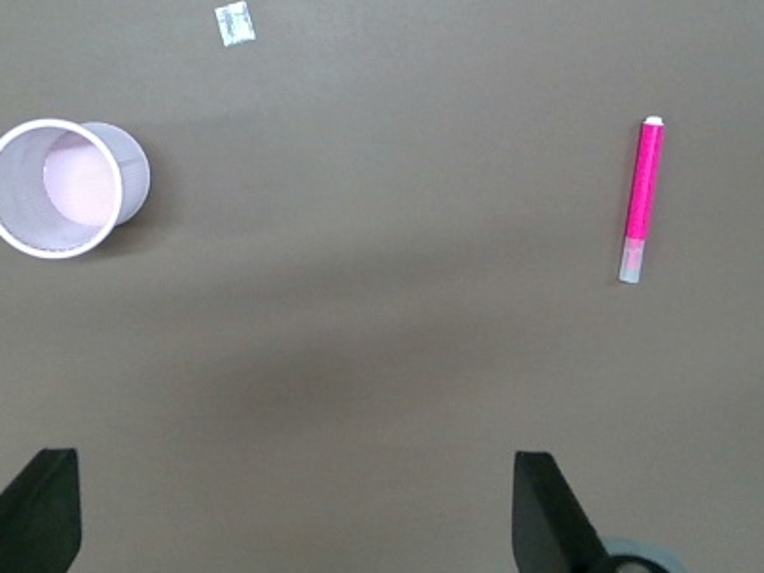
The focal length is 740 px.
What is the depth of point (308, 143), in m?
0.567
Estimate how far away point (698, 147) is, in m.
0.583
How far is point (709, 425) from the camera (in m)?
0.612
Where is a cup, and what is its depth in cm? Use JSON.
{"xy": [63, 183], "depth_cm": 55.2}
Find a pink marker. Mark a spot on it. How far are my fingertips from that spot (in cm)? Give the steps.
Where the fingertips would meet: at (299, 468), depth ≈ 16.4 cm
Pink marker: at (653, 126), depth ≈ 56.9 cm
Ahead = object depth − fingertip depth = 56.9 − 16.4 = 40.5 cm
Right of the fingertips ≈ 24.9 cm
Down from the fingertips ≈ -11.2 cm
Distance = √(ahead² + right² + down²) = √(40.5² + 24.9² + (-11.2)²) = 48.8 cm
